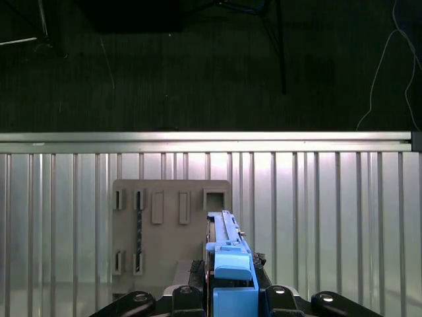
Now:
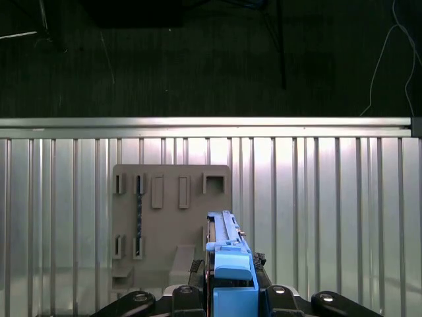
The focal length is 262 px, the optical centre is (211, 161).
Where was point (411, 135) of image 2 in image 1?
[412, 150]
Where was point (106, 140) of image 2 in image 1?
[106, 155]
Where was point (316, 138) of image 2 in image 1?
[317, 152]
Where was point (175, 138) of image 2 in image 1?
[175, 153]
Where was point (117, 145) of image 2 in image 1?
[117, 160]
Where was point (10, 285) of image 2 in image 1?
[10, 300]
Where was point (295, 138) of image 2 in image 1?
[295, 153]
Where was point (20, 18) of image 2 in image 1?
[20, 23]
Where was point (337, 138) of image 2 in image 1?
[338, 152]
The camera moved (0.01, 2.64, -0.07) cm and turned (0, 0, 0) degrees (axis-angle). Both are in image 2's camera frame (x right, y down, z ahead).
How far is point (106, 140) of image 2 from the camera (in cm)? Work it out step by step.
In image 1: (106, 155)
Lens distortion: small
With the camera's turn undone = (106, 155) rotated by (0, 0, 0) degrees = (106, 155)
Disparity in y = 155 - 140 = 15 px
Pixels from centre = 155 - 161 = -6 px
Depth = (focal length × move down - pixels from centre × move ahead) / disparity = (262 × 2.64 - (-6) × (-0.07)) / 15 = (691.68 - 0.42) / 15 = 691.26 / 15 = 46.1 cm
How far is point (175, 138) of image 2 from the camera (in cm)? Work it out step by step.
In image 1: (175, 153)
Lens distortion: small
With the camera's turn undone = (175, 153) rotated by (0, 0, 0) degrees = (175, 153)
Disparity in y = 153 - 138 = 15 px
Pixels from centre = 153 - 161 = -8 px
Depth = (focal length × move down - pixels from centre × move ahead) / disparity = (262 × 2.64 - (-8) × (-0.07)) / 15 = (691.68 - 0.56) / 15 = 691.12 / 15 = 46.1 cm
